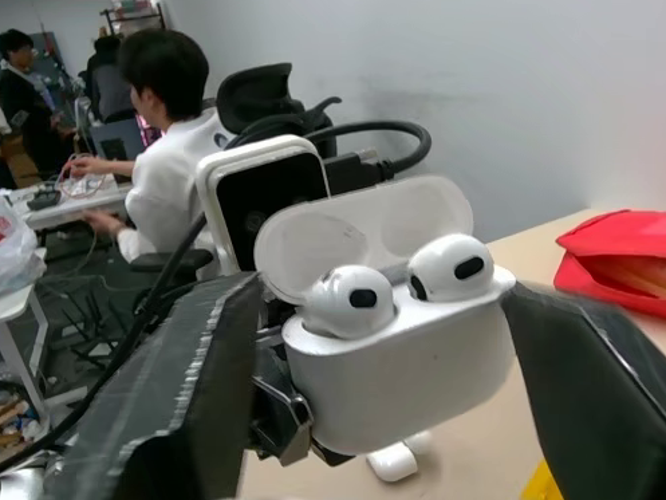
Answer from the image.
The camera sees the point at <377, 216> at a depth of 13 cm.
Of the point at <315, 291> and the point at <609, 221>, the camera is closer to the point at <315, 291>.
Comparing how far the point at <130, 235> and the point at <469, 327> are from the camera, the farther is the point at <130, 235>.
